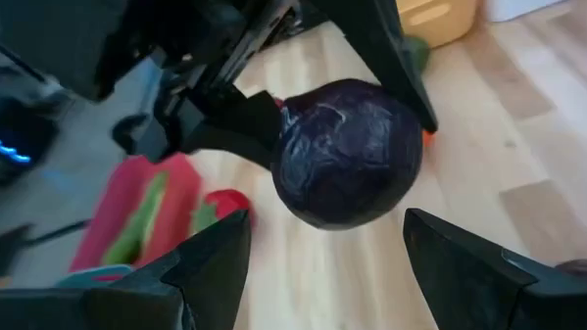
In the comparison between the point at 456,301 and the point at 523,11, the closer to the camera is the point at 456,301.
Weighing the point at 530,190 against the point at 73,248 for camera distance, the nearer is the point at 530,190.
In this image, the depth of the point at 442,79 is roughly forty centimetres.
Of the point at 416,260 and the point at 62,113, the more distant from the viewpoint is the point at 62,113.
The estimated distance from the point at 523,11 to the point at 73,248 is two hundred twenty-nine centimetres.
